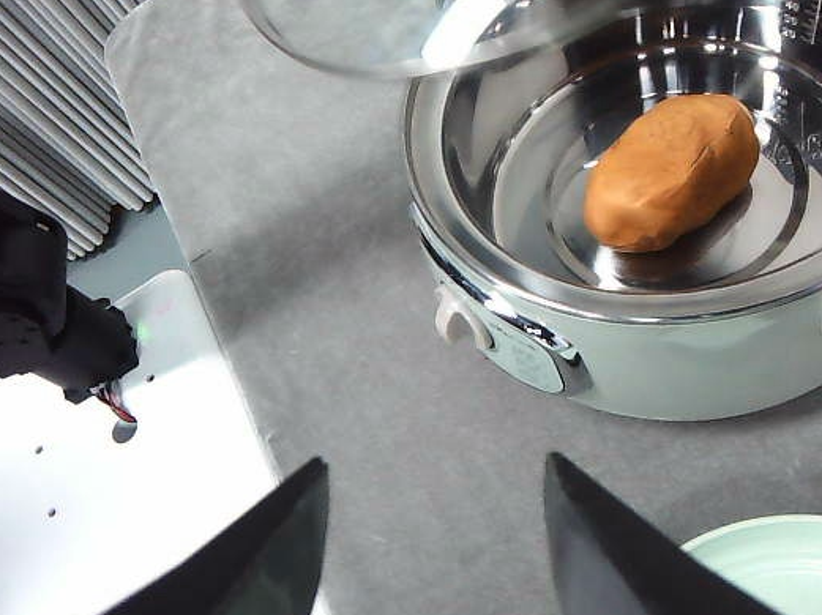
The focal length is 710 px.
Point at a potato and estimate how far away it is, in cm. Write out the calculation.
Position in the image: (680, 161)
Opposite edges: (596, 238), (743, 106)
Size in pixels = sqrt((743 - 596)^2 + (238 - 106)^2) = 198 px
Actual size ≈ 9.0 cm
Depth = focal length * actual size / size in pixels = 710 * 9.0 / 198 = 32.3 cm
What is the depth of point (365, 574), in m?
0.392
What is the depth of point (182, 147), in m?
0.595
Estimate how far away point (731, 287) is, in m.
0.259
